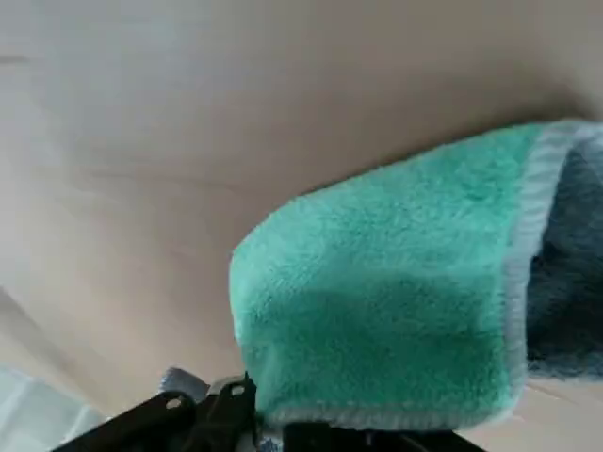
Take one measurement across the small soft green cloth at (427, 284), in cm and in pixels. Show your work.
Real size: about 6.7 cm
Opposite edges: (393, 164), (467, 425)
Size in the image = sqrt((467 - 393)^2 + (425 - 164)^2) = 271 px
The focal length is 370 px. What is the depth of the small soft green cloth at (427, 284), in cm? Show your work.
Depth = focal length * real size / size in the image = 370 * 6.7 / 271 = 9.1 cm
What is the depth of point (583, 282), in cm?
10.0
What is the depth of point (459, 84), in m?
0.083
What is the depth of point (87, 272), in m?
0.238
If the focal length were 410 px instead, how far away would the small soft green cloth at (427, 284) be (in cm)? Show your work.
Depth = focal length * real size / size in the image = 410 * 6.7 / 271 = 10.1 cm
